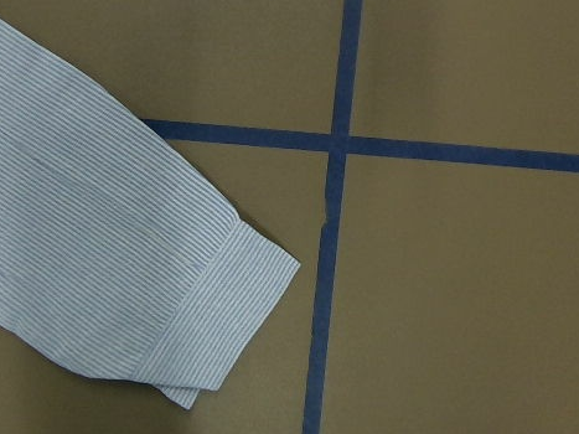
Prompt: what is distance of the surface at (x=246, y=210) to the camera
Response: 31.9 cm.

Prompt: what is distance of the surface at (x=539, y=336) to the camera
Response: 34.1 cm.

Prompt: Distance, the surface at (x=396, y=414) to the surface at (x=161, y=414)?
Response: 13.4 cm.

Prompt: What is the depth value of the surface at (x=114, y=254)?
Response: 31.4 cm.

